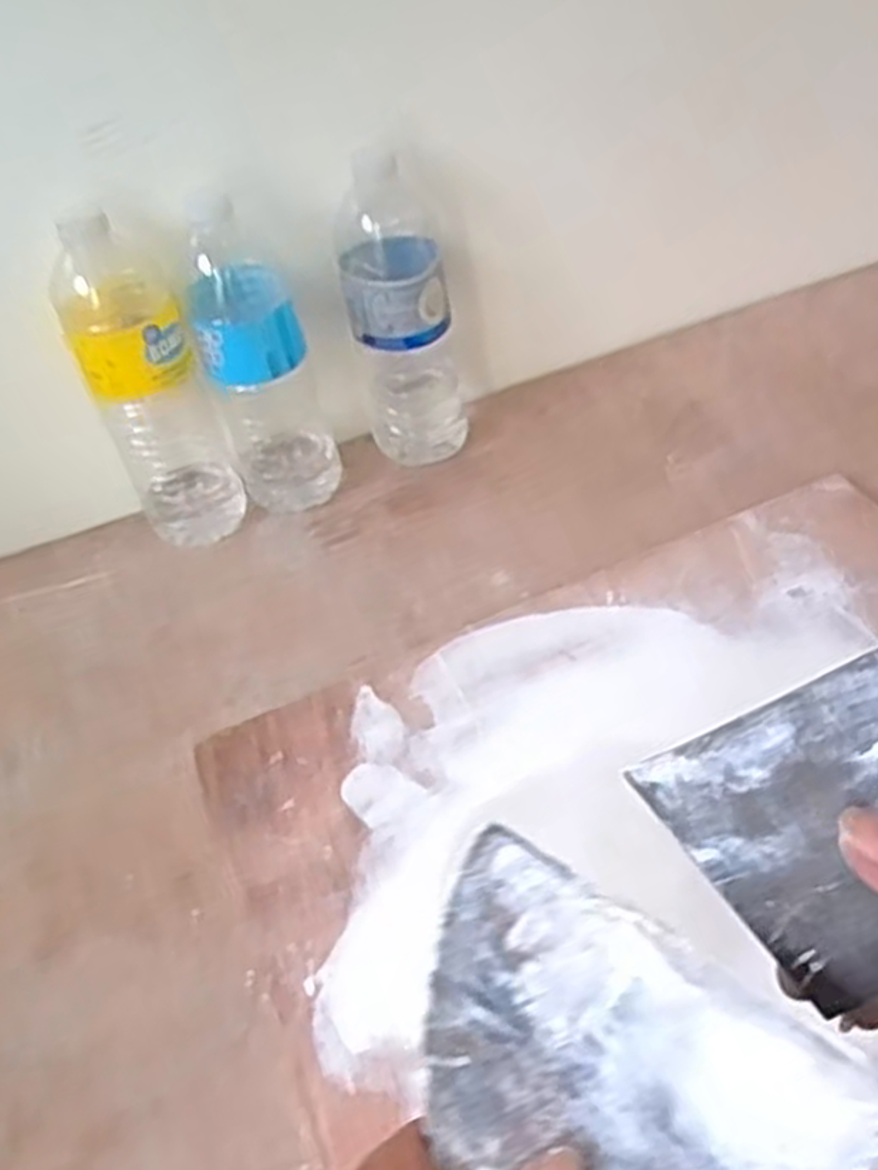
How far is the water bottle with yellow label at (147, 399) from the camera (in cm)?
78.2
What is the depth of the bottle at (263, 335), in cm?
80.2
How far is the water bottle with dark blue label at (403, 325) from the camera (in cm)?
83.4
